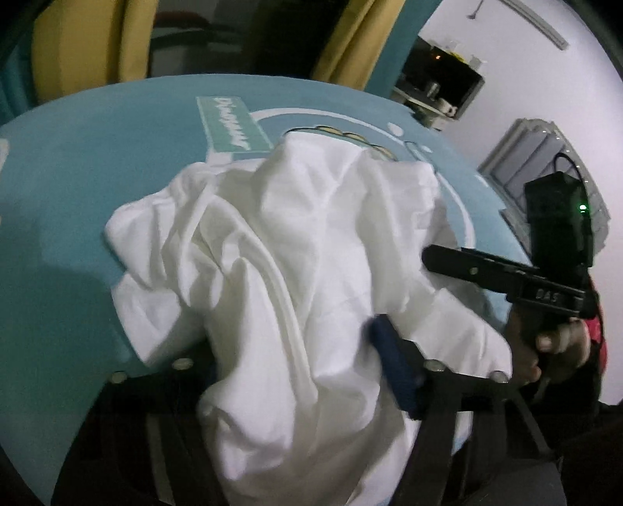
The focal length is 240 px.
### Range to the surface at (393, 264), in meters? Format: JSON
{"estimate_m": 0.125}

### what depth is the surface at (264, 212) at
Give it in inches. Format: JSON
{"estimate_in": 4.2}

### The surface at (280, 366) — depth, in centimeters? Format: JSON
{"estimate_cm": 8.6}

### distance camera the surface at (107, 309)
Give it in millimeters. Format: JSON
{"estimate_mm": 91}

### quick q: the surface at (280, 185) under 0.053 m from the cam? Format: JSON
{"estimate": false}

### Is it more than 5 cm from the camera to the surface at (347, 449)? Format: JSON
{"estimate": true}

